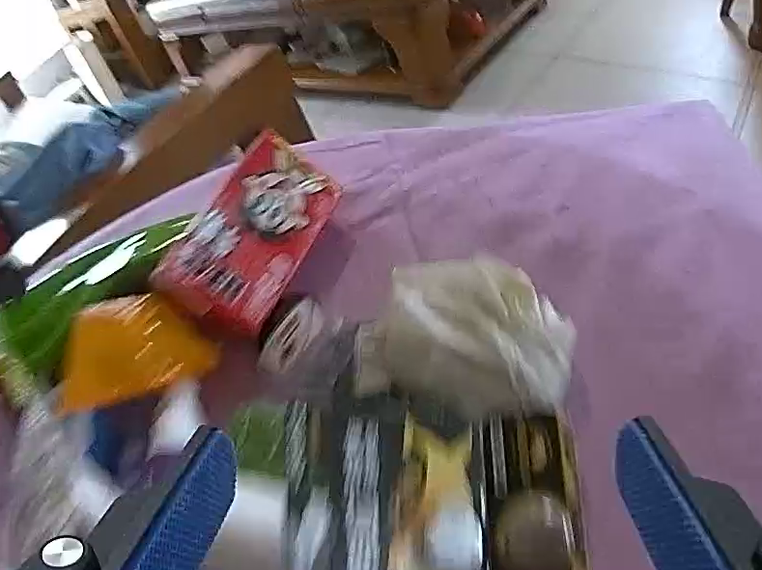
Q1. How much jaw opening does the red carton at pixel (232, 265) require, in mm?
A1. About 46 millimetres

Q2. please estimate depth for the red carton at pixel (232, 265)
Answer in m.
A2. About 0.233 metres

